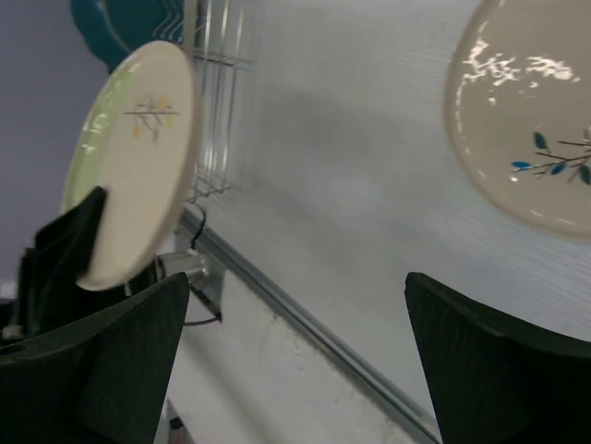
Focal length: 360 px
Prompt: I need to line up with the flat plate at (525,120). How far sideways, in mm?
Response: 176 mm to the right

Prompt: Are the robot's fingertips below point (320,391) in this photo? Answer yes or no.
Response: No

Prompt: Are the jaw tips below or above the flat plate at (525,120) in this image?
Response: Below

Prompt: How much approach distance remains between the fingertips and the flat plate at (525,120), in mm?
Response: Around 159 mm

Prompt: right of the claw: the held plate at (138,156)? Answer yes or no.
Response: No

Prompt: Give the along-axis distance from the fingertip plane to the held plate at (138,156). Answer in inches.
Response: Around 5.7 in

